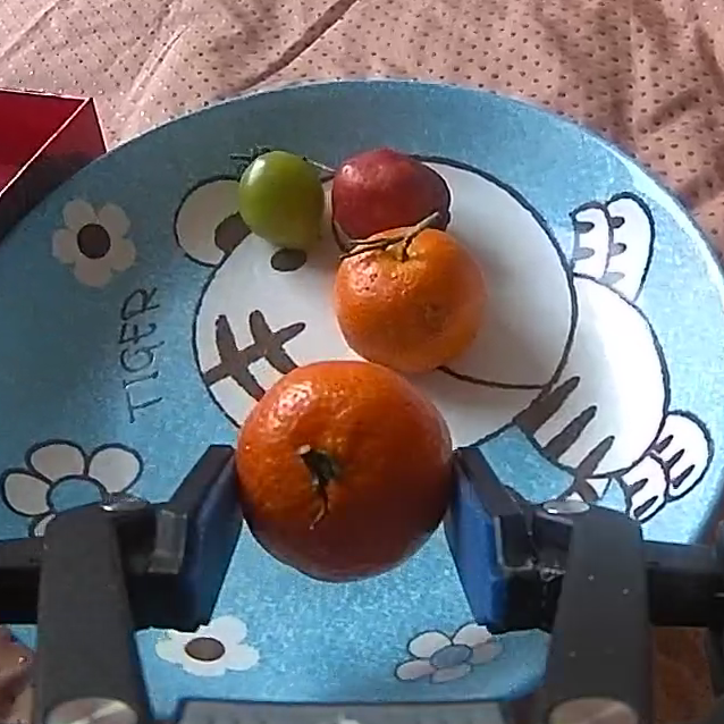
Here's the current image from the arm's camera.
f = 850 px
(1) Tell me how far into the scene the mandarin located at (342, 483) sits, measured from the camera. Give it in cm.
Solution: 12.3 cm
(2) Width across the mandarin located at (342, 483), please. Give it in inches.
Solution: 1.4 in
